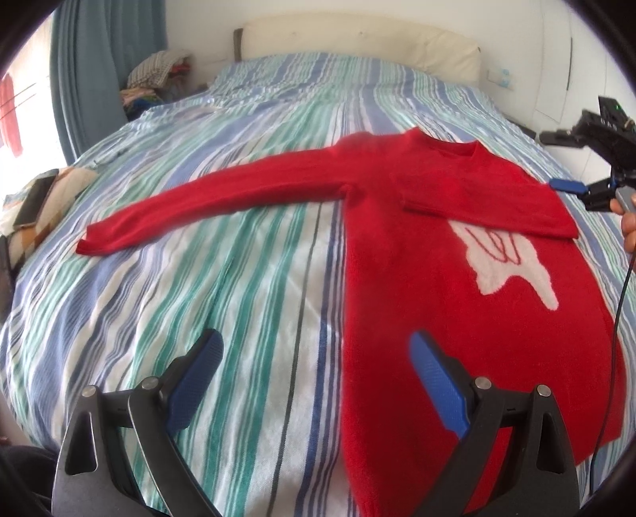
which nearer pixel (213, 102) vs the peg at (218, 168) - Peg not found.
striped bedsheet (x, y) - (239, 278)
